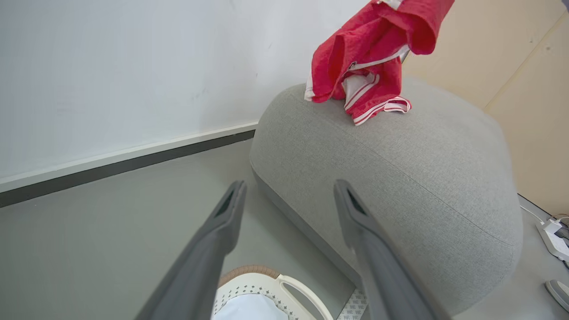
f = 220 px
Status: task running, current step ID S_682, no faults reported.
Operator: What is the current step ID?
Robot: The current step ID is S_682.
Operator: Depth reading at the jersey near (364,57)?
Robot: 15.4 in
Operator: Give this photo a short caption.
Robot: Gripper facing a draped grey seat
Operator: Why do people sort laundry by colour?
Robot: Sorting helps keep dark dyes from staining lighter clothes in the wash.
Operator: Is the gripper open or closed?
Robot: It's open.
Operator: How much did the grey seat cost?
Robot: I can't tell its price from a photo.
